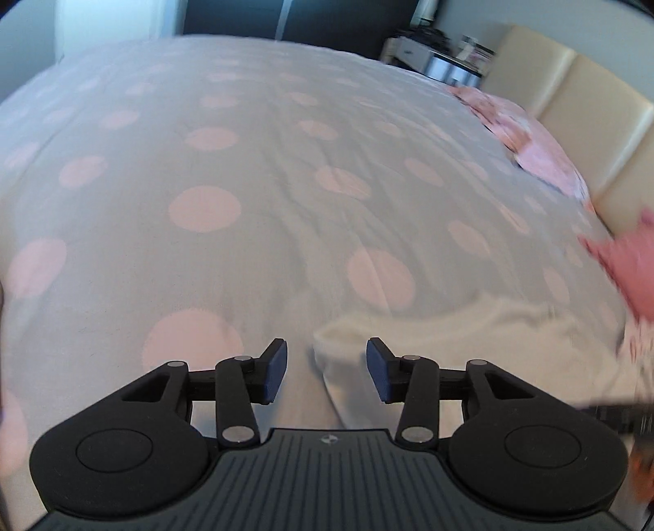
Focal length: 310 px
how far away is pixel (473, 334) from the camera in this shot Depth: 275 mm.
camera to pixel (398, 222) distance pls Looks like 352 mm.
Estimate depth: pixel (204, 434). Somewhere near 150 mm.
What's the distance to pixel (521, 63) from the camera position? About 976 mm from the camera.
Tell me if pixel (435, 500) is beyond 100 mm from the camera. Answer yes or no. No.
